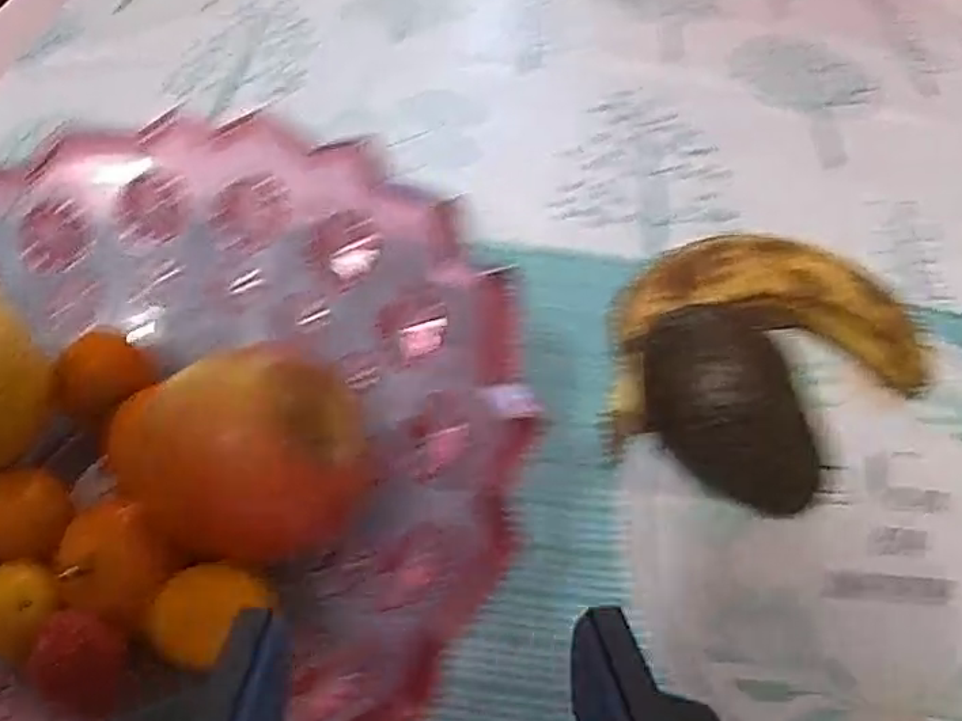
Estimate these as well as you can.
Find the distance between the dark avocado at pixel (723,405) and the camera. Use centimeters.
Its depth is about 25.2 cm.
